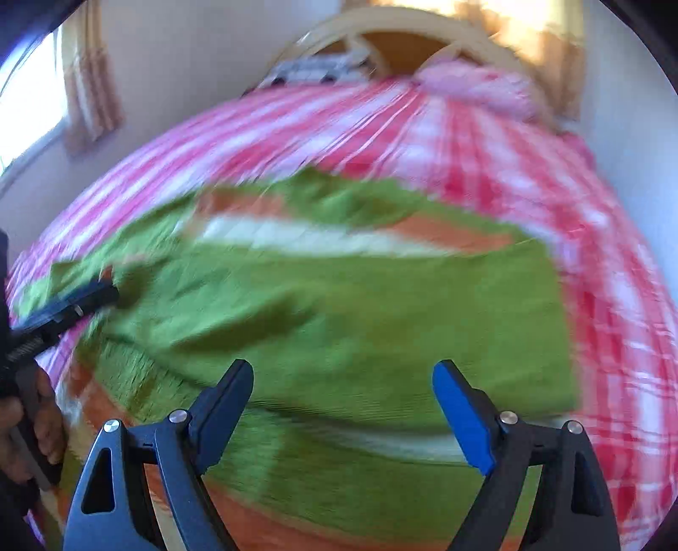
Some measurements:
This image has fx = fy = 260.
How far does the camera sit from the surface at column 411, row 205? ~24.2 cm
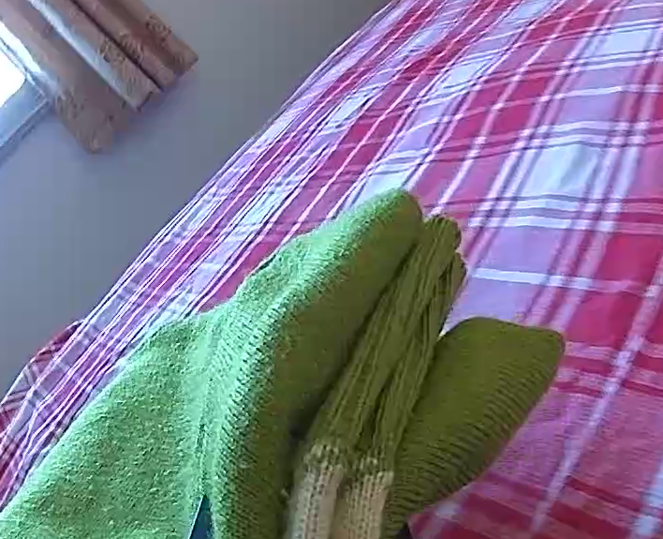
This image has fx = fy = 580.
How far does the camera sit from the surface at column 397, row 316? ~12.5 cm
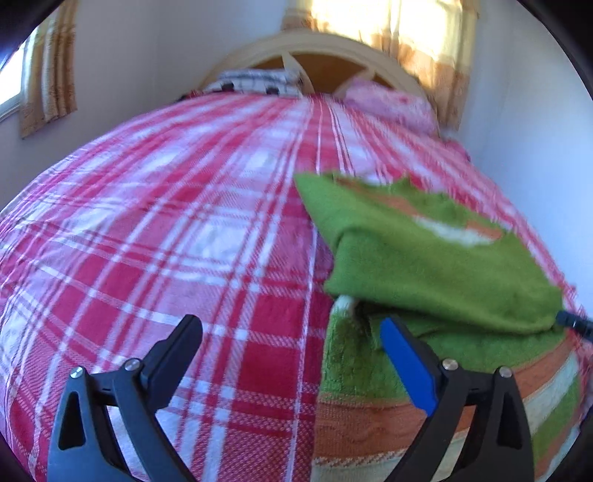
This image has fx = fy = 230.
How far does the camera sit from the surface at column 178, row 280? ~15.1 cm
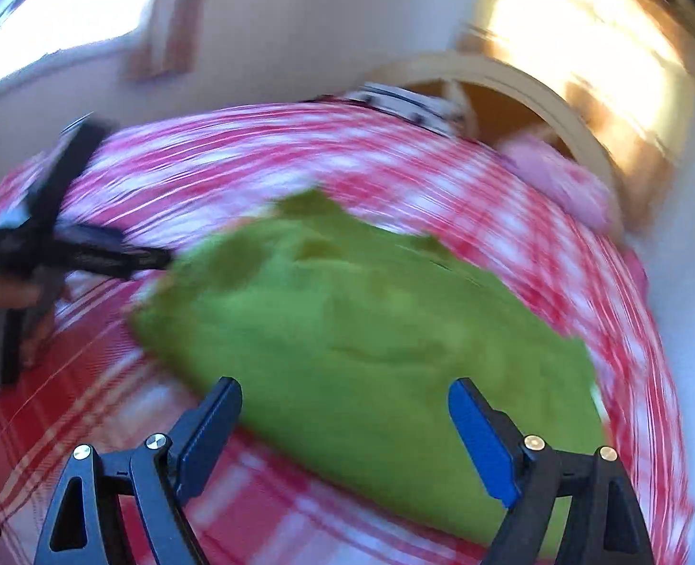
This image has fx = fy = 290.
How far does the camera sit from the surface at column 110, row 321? ~17.4 cm
